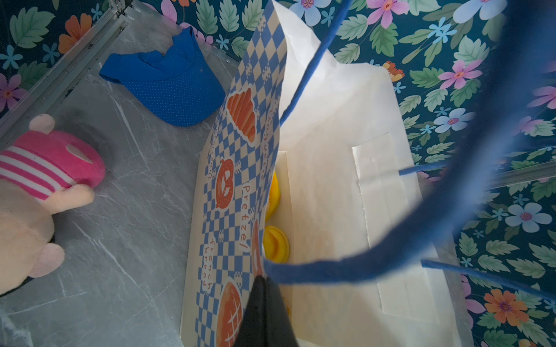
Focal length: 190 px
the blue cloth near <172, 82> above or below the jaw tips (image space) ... Above
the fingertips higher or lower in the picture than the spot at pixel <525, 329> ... Higher
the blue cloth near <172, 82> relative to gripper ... Left by 17.2 cm / up by 7.0 cm / forward by 33.4 cm
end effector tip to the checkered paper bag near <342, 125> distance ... 19.9 cm
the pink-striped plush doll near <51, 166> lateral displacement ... Left by 24.6 cm
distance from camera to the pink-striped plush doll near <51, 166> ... 22.1 cm
